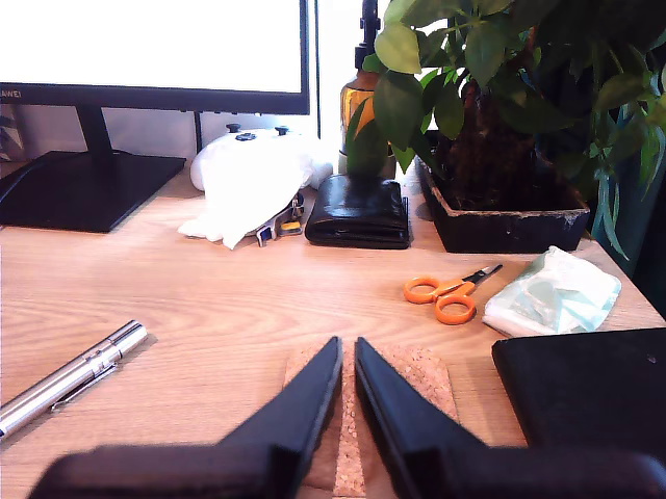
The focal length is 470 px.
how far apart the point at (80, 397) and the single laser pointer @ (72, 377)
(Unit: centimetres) 1.3
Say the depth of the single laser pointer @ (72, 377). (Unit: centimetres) 27.2
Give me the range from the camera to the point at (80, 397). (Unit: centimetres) 27.6
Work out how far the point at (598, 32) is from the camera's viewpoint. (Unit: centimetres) 37.8
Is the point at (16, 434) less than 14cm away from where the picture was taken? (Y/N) N.
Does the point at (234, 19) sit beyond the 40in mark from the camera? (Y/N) N.
